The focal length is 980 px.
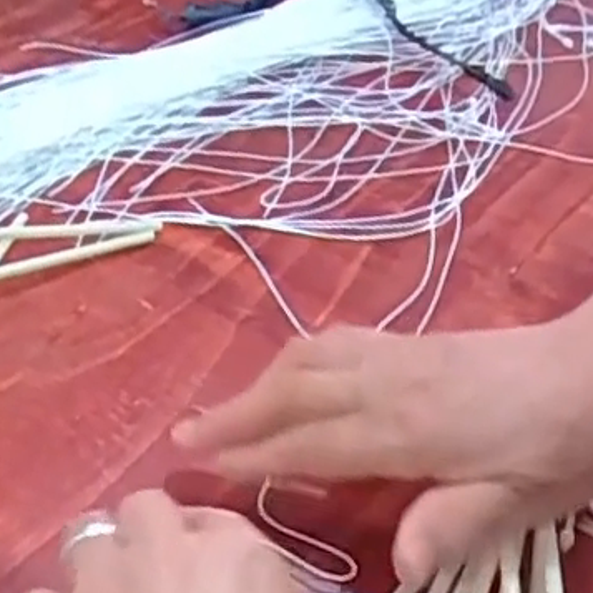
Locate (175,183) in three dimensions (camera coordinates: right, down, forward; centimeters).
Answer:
(-6.7, -6.3, 53.9)

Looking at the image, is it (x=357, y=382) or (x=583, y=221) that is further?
(x=583, y=221)

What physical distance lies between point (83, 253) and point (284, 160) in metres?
0.14

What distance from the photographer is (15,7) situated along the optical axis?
2.276 feet

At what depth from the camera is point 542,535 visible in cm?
35.7

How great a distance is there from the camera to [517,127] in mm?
591

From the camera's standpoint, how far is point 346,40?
647 mm

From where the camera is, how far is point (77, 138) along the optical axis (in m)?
0.54

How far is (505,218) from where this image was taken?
21.17 inches

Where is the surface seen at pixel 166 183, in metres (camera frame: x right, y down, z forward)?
(-0.072, -0.062, 0.537)

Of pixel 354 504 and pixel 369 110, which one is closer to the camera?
pixel 354 504

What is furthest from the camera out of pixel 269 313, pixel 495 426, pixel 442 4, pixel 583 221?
pixel 442 4

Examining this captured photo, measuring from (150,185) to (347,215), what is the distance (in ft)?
0.36

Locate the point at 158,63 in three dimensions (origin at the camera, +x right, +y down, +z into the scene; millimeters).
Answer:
(-86, -146, 607)

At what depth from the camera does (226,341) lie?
1.498ft

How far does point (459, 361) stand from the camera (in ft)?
1.21

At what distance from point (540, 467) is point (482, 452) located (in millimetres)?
19

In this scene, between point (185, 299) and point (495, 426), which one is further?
point (185, 299)

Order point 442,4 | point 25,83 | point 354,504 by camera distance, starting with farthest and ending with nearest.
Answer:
point 442,4, point 25,83, point 354,504

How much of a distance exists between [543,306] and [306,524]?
17.7cm

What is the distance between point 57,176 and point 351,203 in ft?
0.54

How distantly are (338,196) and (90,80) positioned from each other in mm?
177

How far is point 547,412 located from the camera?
0.34 meters
